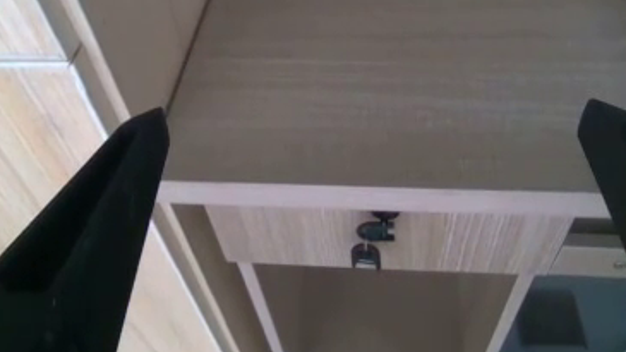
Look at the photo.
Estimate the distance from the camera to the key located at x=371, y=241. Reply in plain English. It's about 43.4 centimeters away.
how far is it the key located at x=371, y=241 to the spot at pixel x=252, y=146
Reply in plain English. Roughly 11.6 centimeters.
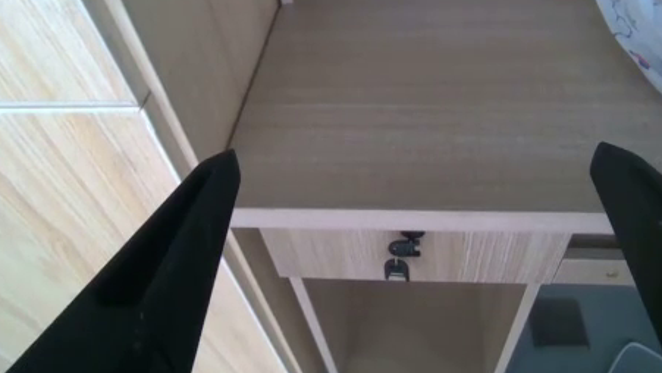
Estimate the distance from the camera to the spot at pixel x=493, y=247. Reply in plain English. It's about 43.6 centimeters away.
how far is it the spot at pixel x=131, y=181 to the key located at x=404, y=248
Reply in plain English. Roughly 23.7 centimeters.
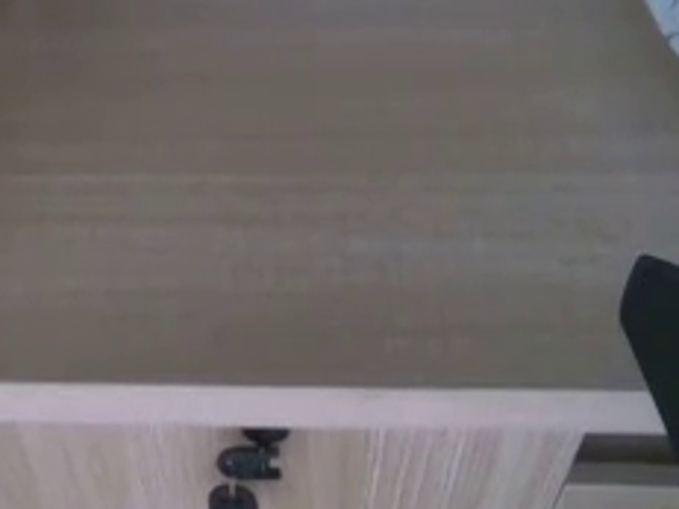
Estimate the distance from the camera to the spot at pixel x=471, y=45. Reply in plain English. It's about 56.9 centimeters away.
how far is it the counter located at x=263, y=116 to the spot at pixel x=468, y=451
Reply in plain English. Roughly 20.2 centimeters.
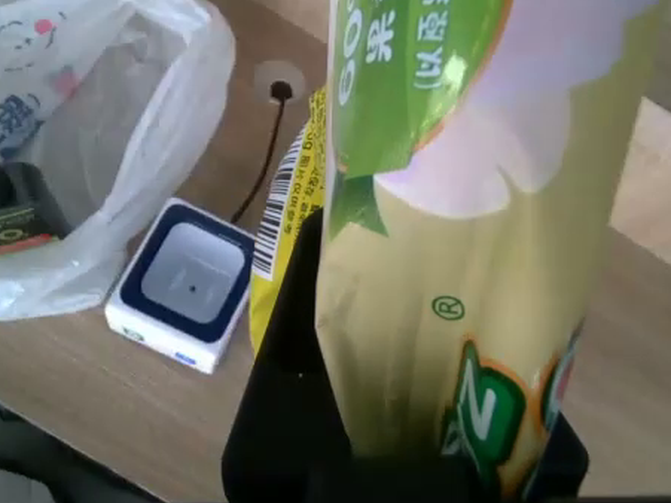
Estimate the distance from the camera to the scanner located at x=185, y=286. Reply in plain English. It's about 36.8 centimeters away.
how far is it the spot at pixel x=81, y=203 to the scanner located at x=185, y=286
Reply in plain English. Roughly 14.2 centimeters.
